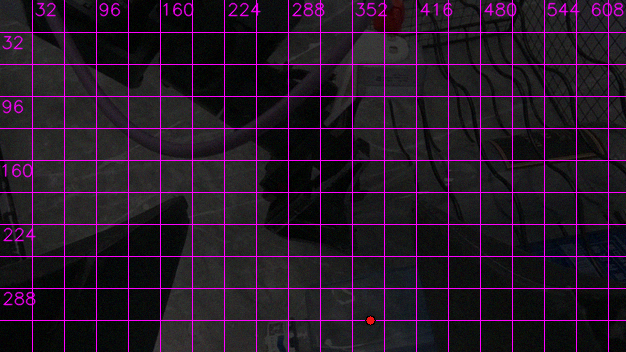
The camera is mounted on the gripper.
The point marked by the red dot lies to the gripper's right.
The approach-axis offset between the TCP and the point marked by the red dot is 0.5 centimeters.
